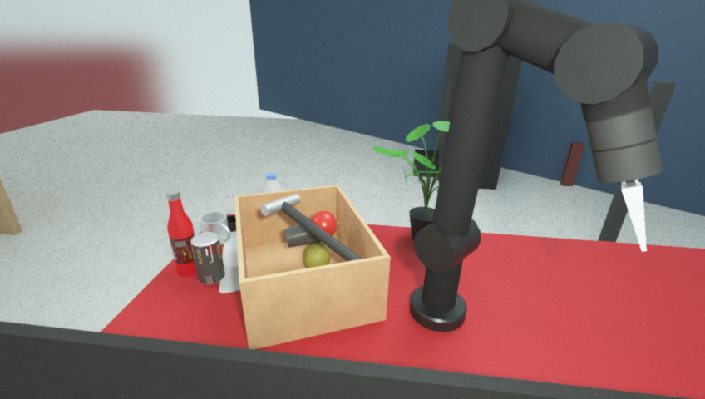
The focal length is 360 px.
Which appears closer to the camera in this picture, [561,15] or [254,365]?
[254,365]

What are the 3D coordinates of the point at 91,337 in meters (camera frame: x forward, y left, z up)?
(0.483, 0.349, -0.184)

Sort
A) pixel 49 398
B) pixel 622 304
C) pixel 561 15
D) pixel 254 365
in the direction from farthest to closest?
pixel 622 304 > pixel 49 398 > pixel 561 15 > pixel 254 365

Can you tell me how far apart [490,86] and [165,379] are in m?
0.65

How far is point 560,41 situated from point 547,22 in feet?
0.11

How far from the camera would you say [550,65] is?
51.2cm

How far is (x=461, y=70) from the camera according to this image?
59.9 centimetres

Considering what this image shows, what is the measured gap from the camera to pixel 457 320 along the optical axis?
78.1cm

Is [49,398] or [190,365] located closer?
[190,365]

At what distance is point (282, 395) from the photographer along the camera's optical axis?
0.47 meters

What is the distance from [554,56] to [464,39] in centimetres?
13.2

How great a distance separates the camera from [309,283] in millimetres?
711

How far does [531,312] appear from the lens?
0.85m

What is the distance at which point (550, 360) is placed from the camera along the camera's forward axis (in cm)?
72.7

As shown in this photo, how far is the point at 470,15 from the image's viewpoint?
21.32 inches

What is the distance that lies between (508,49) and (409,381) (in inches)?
19.23

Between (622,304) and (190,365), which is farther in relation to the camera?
(622,304)

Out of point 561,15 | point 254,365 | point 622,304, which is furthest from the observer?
point 622,304

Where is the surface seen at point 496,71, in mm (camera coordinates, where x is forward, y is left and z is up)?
(574, -230, 204)

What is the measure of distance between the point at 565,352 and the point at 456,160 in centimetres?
47.3

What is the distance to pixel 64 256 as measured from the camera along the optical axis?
211.2 centimetres

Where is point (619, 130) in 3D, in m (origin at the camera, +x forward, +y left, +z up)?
(0.470, -0.348, 0.089)

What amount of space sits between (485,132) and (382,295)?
398mm
